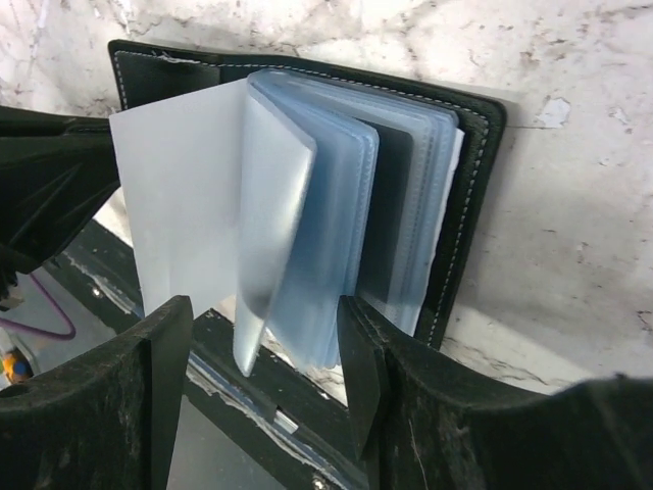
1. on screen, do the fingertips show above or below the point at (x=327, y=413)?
above
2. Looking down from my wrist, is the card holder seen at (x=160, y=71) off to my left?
yes
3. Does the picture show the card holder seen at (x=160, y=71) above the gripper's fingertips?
yes
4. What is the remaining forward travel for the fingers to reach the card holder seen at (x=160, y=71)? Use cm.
10.0cm
